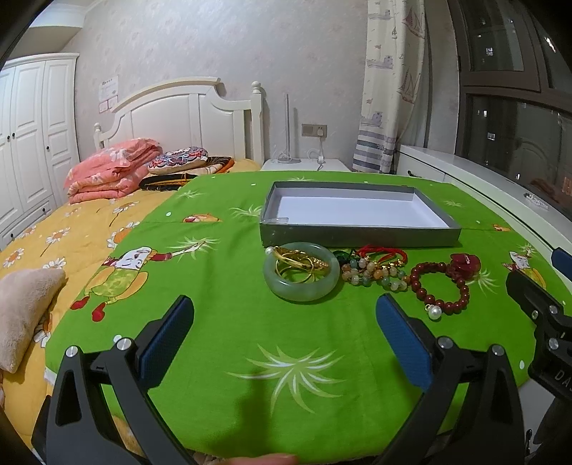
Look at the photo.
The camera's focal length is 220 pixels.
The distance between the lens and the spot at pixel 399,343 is 8 cm.
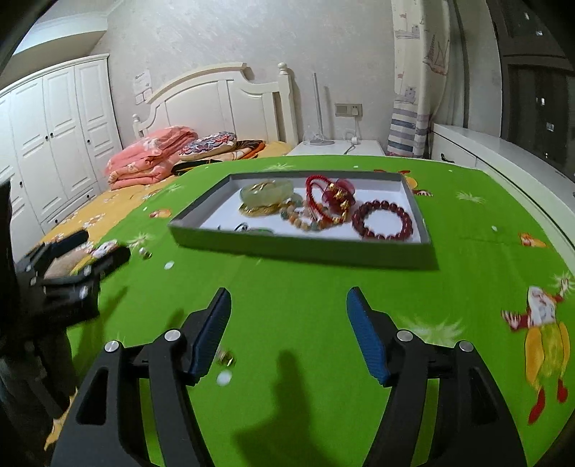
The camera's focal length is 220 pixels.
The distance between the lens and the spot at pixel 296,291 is 19 cm.
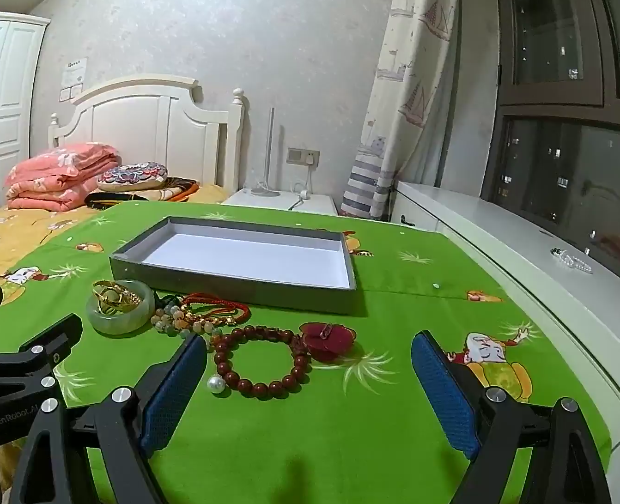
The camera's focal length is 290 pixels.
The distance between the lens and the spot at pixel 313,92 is 136 cm.
